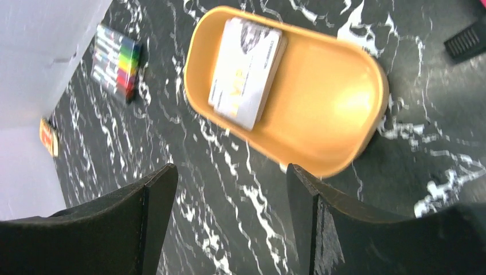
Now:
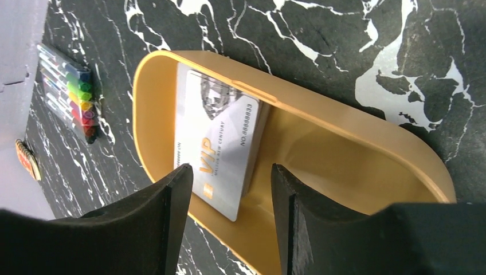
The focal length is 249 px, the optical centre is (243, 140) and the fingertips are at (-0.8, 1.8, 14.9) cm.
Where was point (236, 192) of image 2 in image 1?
[255, 105]
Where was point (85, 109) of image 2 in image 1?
[132, 73]
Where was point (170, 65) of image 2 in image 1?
[222, 20]
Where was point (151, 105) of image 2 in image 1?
[200, 54]
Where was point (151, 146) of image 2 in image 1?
[194, 85]
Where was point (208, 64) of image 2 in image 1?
[250, 15]
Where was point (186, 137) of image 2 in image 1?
[224, 71]
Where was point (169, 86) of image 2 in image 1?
[215, 40]
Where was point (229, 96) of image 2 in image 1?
[260, 35]
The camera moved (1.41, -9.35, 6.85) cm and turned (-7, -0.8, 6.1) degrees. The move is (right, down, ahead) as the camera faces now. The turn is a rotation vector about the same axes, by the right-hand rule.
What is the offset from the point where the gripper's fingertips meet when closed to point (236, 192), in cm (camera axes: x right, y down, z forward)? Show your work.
In image 1: (255, 105)
Lens distortion: small
Corrected for the turn = (255, 105) rotated by (7, 0.8, -6.1) degrees = (253, 72)
Shift in y = 72 - 192 = -120 px
Pixels from centre = 72 - 140 = -68 px
Depth = (focal length * move down - pixels from centre * move ahead) / shift = (249 * (-9.35) - (-68) * 6.85) / (-120) = (-2328.15 - (-465.8)) / (-120) = -1862.35 / (-120) = 15.5 cm
Right of the camera = (x - centre x) * depth / focal length = (236 - 243) * 15.5 / 249 = -0.4 cm
Down from the camera = (y - centre y) * depth / focal length = (192 - 140) * 15.5 / 249 = 3.2 cm
Offset = (right, down, depth) - fingertips = (-0.4, 3.2, 15.5) - (-0.8, 1.8, 14.9) = (0.4, 1.4, 0.6) cm
If I closed now, would that point be between the fingertips? maybe
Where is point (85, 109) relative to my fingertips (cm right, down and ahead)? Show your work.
In image 1: (132, 73)
Lens distortion: small
Corrected for the turn = (132, 73) rotated by (7, 0.8, -6.1) degrees = (124, 52)
Shift in y = 52 - 109 = -57 px
Pixels from centre = 52 - 140 = -88 px
Depth = (focal length * move down - pixels from centre * move ahead) / shift = (249 * (-9.35) - (-88) * 6.85) / (-57) = (-2328.15 - (-602.8)) / (-57) = -1725.35 / (-57) = 30.3 cm
Right of the camera ~ -19.4 cm
Down from the camera ~ -3.8 cm
Offset = (right, down, depth) - fingertips = (-19.4, -3.8, 30.3) - (-0.8, 1.8, 14.9) = (-18.6, -5.6, 15.4) cm
If I closed now, would that point be between the fingertips? no
